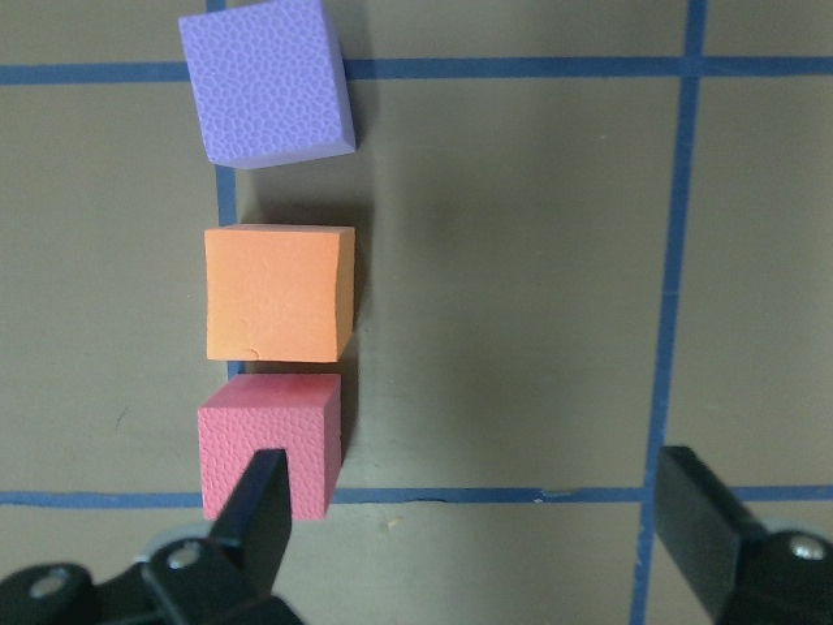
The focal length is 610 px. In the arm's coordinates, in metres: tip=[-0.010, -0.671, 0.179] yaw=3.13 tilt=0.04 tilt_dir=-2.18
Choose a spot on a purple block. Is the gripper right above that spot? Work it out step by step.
Purple block: pixel (264, 61)
Spot straight below the gripper: (448, 322)
Offset right in the picture ~ -0.076 m
Offset up in the picture ~ 0.124 m
Picture right, in the arm's axes = (cos(yaw), sin(yaw)) = (cos(3.13), sin(3.13)) = (-1.000, 0.012)
Picture up, in the arm's axes = (-sin(yaw), cos(yaw)) = (-0.012, -1.000)
Move = offset right * picture right + offset up * picture up = -0.076 * (-1.000, 0.012) + 0.124 * (-0.012, -1.000) = (0.075, -0.125) m
New position = tip + move = (-0.010, -0.671) + (0.075, -0.125) = (0.065, -0.796) m
Distance to move = sqrt(0.075**2 + (-0.125)**2) = 0.146 m
Lined up (within 0.02 m)? 0.146 >= 0.02, so no
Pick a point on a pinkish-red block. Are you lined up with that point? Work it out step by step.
Pinkish-red block: pixel (262, 410)
Spot straight below the gripper: (448, 322)
Offset right in the picture ~ -0.090 m
Offset up in the picture ~ -0.029 m
Picture right, in the arm's axes = (cos(yaw), sin(yaw)) = (cos(3.13), sin(3.13)) = (-1.000, 0.012)
Picture up, in the arm's axes = (-sin(yaw), cos(yaw)) = (-0.012, -1.000)
Move = offset right * picture right + offset up * picture up = -0.090 * (-1.000, 0.012) + (-0.029) * (-0.012, -1.000) = (0.090, 0.028) m
New position = tip + move = (-0.010, -0.671) + (0.090, 0.028) = (0.080, -0.643) m
Distance to move = sqrt(0.090**2 + 0.028**2) = 0.094 m
Lined up (within 0.02 m)? 0.094 >= 0.02, so no
